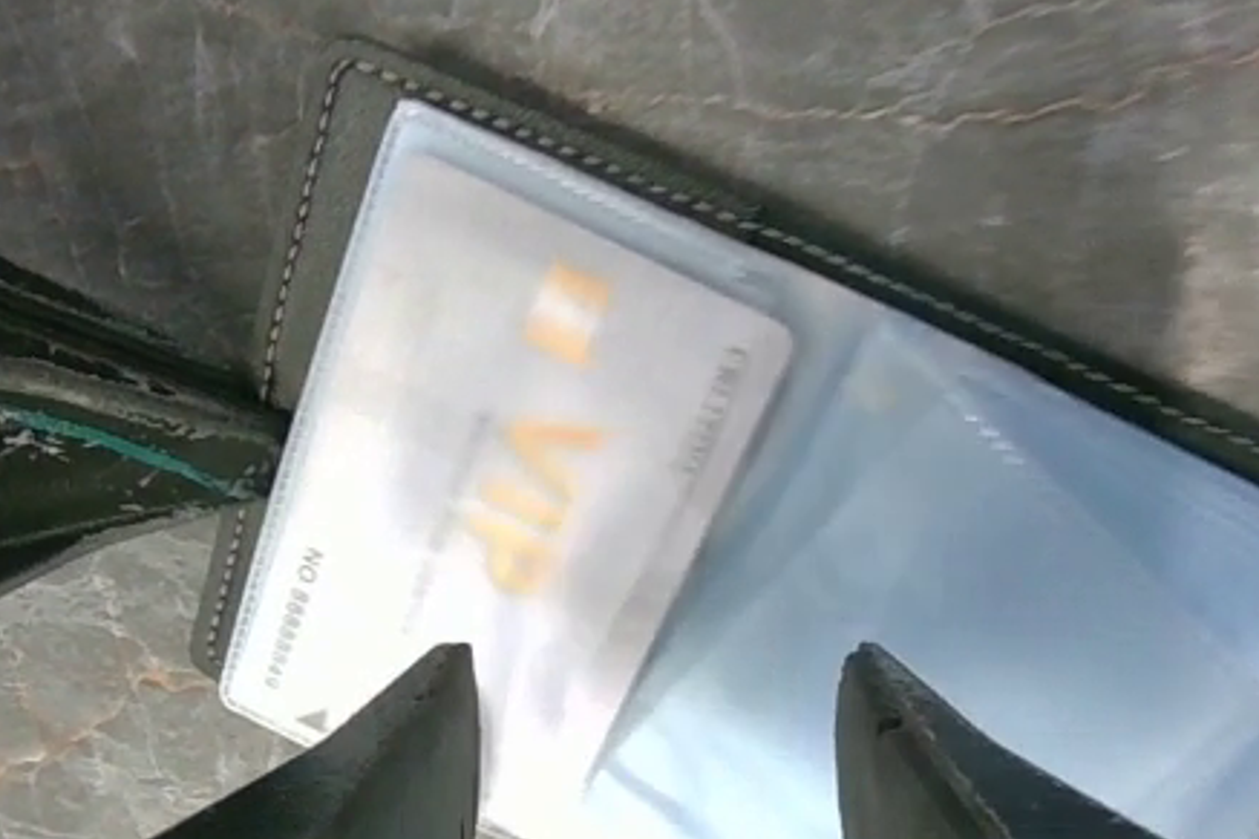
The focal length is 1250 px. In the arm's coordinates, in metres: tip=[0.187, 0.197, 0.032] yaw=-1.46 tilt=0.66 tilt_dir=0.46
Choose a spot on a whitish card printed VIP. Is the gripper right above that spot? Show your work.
Whitish card printed VIP: at (545, 382)
Spot straight below the gripper: (700, 612)
Gap right in the picture ≈ -0.021 m
Gap up in the picture ≈ 0.030 m
Picture right, in the arm's axes = (cos(yaw), sin(yaw)) = (cos(-1.46), sin(-1.46)) = (0.111, -0.994)
Picture up, in the arm's axes = (-sin(yaw), cos(yaw)) = (0.994, 0.111)
Move = gap right × picture right + gap up × picture up = -0.021 × (0.111, -0.994) + 0.030 × (0.994, 0.111) = (0.027, 0.024) m
New position = tip + move = (0.187, 0.197) + (0.027, 0.024) = (0.214, 0.221) m
Distance to move = √(0.027² + 0.024²) = 0.036 m
Lined up (within 0.02 m)? 0.036 ≥ 0.02, so no
